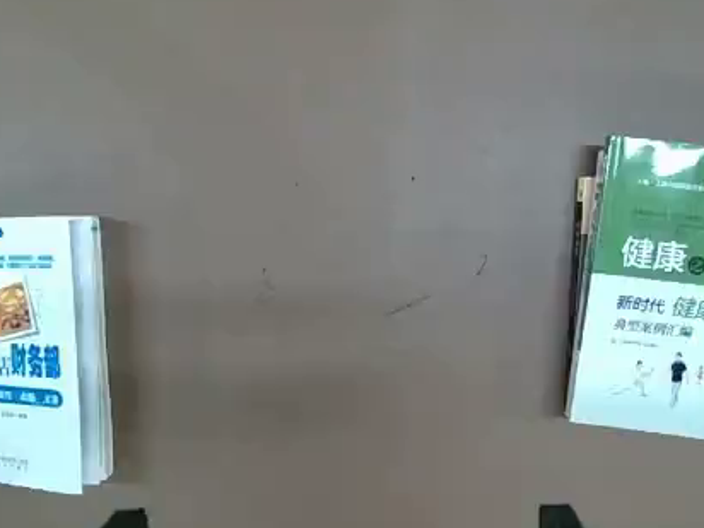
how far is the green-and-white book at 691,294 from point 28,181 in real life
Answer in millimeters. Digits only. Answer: 584
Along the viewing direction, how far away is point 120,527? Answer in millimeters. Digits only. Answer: 128
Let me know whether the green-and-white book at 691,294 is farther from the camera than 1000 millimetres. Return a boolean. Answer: False
